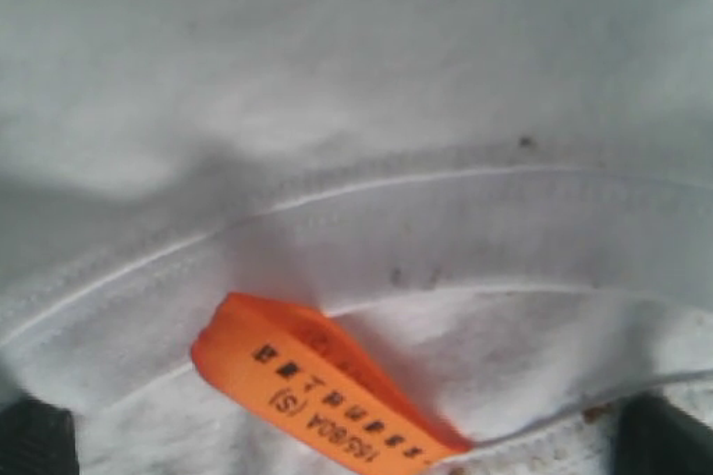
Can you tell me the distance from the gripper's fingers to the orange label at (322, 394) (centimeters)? Looks like 2.0 cm.
